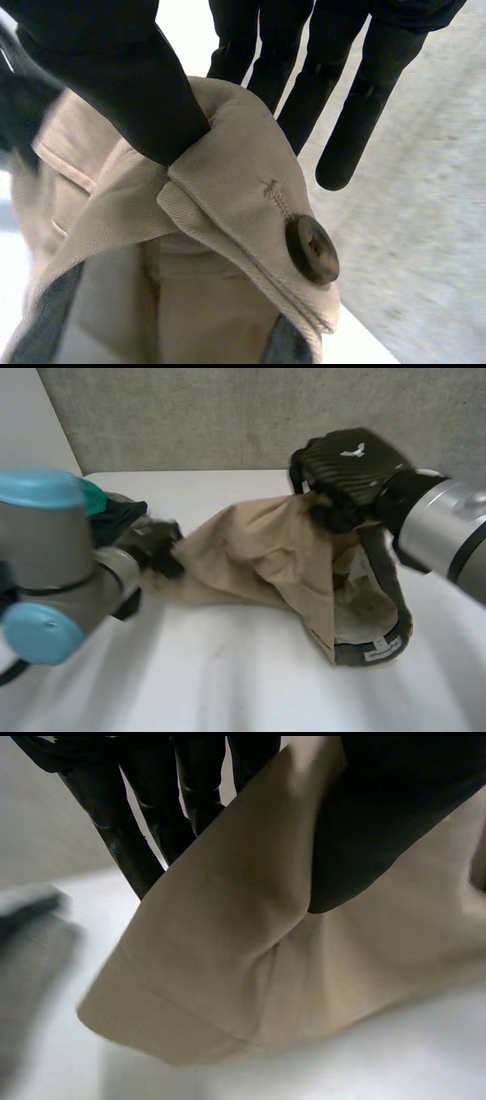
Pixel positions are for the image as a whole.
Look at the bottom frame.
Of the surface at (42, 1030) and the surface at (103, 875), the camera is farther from the surface at (103, 875).
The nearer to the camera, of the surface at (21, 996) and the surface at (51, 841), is the surface at (21, 996).
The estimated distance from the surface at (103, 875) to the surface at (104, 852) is 2.3 in.
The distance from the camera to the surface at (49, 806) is 21.5 in.
